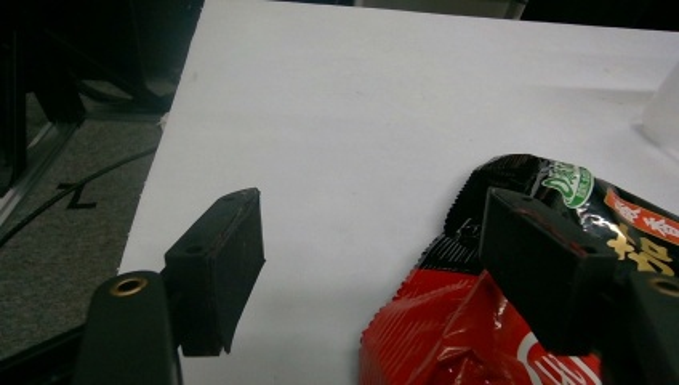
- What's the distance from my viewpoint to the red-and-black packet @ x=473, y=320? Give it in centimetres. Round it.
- Around 10 cm.
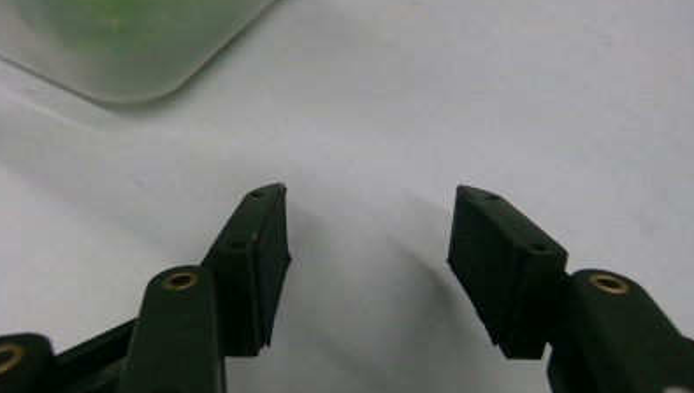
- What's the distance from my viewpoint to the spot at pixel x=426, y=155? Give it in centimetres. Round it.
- Around 14 cm.
